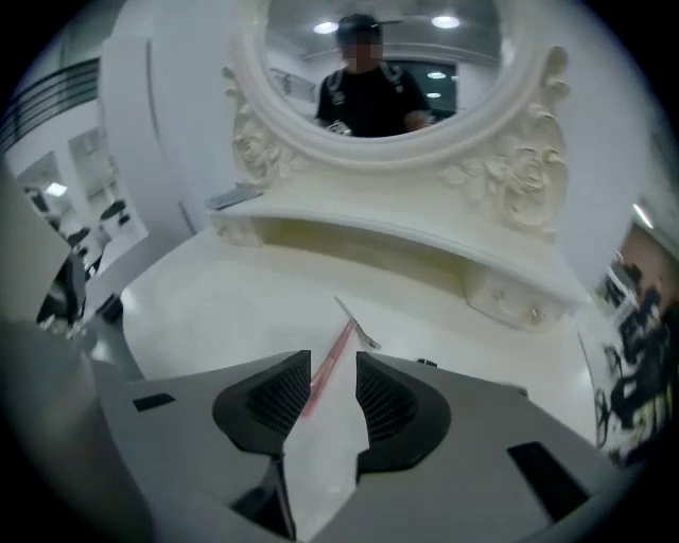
Operator: camera to the pink stick at pixel (337,351) distance pls
(Unit: metres) Roughly is fine. Digits only.
Robot: 0.15
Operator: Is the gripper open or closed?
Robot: Partly open
Operator: From the pink stick at pixel (337,351), how far is the spot at (487,275) in metres? Roughly is fine. Digits only.
Robot: 0.20
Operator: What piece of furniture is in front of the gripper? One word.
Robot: Vanity
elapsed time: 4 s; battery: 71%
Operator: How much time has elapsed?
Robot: The elapsed time is 4 seconds.
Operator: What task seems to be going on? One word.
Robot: Grasping
Operator: Could you estimate how far the spot at (487,275) is from the camera in metres? Roughly is fine. Digits only.
Robot: 0.15
